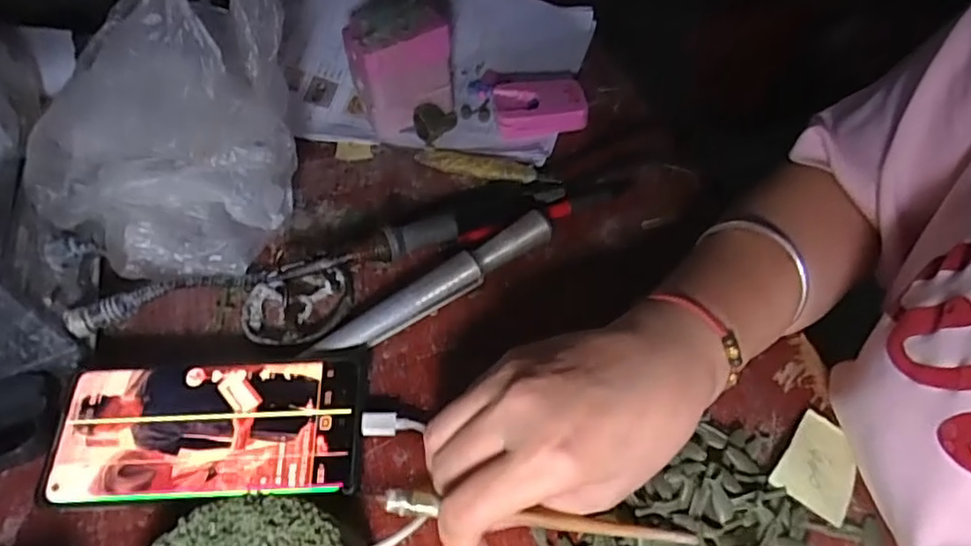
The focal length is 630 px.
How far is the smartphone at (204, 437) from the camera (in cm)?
33.4
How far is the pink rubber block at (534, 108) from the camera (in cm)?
50.1
